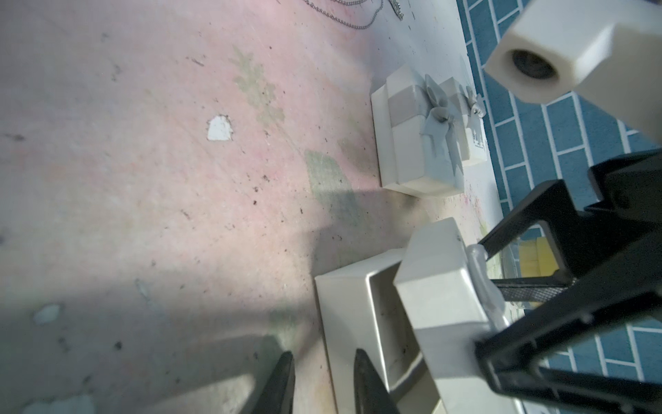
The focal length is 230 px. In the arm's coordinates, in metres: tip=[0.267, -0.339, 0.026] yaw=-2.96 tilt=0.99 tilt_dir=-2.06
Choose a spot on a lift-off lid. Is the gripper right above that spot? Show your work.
Lift-off lid: pixel (436, 286)
Where the gripper would land: (308, 349)
Error right in the image ≈ 0.009 m
Error up in the image ≈ 0.025 m
Image right, in the arm's axes = (cos(yaw), sin(yaw)) = (cos(-2.96), sin(-2.96)) = (-0.984, -0.181)
Image up, in the arm's axes = (-sin(yaw), cos(yaw)) = (0.181, -0.984)
Move = error right × image right + error up × image up = 0.009 × (-0.984, -0.181) + 0.025 × (0.181, -0.984) = (-0.004, -0.026) m
Target = tip + move = (0.267, -0.339) + (-0.004, -0.026) = (0.263, -0.365) m
Length of the move = √((-0.004)² + (-0.026)²) = 0.026 m
Lined up (within 0.02 m)? 0.026 ≥ 0.02, so no
